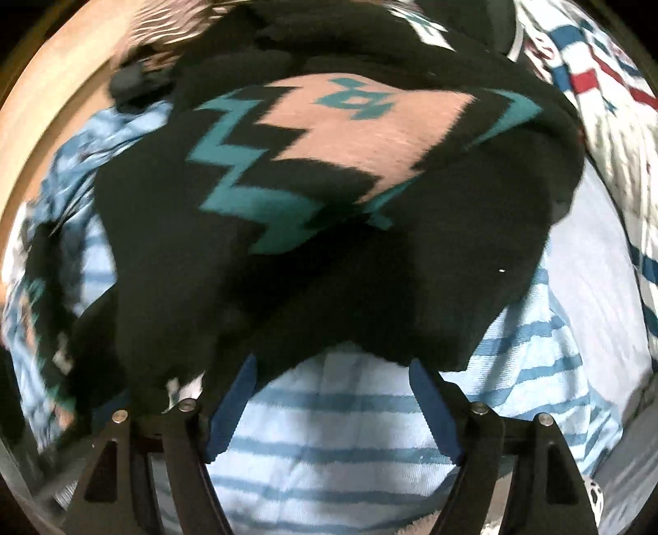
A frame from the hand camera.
[request] Estimate depth: pixel (398, 380).
[reply] 6.0 in
[request] Which of these two is further from the camera: pixel (181, 414), pixel (431, 375)?
[reply] pixel (431, 375)
[request] Can you measure pixel (398, 380) to pixel (177, 431)?
[reply] 5.3 in
[request] Which is closer to the camera if you compare pixel (177, 431) and pixel (348, 373)?
[reply] pixel (177, 431)
[request] Distance of pixel (145, 428) from the lens?
[reply] 2.4 in
[request] Tell me how far into the scene pixel (342, 494) sits, measured from the camera.
[reply] 5.4 in
